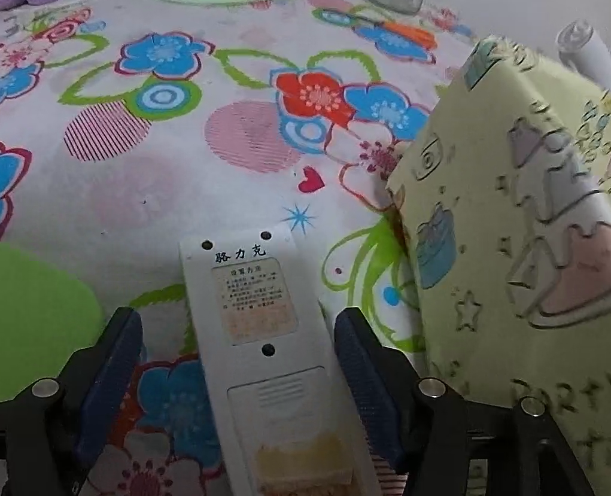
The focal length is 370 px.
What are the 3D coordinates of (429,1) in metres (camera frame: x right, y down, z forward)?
(0.211, -0.367, 0.454)

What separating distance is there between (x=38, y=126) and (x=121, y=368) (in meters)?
0.178

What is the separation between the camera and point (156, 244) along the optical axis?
14.9 cm

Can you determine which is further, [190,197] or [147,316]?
[190,197]

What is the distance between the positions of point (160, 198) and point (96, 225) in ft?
0.108

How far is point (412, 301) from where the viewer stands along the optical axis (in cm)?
16.0

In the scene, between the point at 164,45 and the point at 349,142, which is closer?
the point at 349,142

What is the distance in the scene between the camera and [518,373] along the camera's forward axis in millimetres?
85

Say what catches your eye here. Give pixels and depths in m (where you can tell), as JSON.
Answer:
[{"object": "flowered tablecloth", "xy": [144, 169], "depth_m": 0.171}, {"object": "white remote", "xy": [273, 402], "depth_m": 0.106}, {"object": "patterned bag", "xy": [557, 265]}]

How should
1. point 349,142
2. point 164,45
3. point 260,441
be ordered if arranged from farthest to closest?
point 164,45 → point 349,142 → point 260,441

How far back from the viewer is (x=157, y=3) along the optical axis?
11.82 inches

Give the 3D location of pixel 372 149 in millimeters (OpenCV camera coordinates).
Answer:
(41, -57, 211)

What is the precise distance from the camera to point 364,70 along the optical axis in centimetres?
26.8

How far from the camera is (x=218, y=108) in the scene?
0.207 meters

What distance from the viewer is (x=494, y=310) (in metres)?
0.099

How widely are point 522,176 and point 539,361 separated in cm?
4.8

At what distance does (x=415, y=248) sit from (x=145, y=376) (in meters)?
0.119

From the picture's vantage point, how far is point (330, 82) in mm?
248
